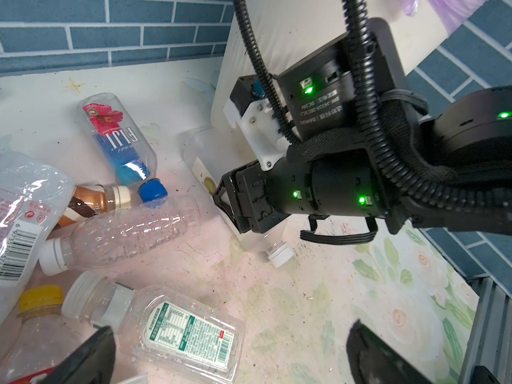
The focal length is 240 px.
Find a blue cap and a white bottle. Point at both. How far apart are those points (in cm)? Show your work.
Blue cap: pixel (151, 192), depth ≈ 29.1 cm
White bottle: pixel (169, 330), depth ≈ 20.8 cm
Difference across the image ≈ 12.3 cm
Depth difference = 29.1 − 20.8 = 8.3 cm
Distance = √(difference across the image² + depth difference²) = √(12.3² + 8.3²) = 14.8 cm
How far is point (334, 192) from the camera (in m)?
0.162
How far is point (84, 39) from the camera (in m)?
0.402
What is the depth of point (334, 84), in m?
0.128
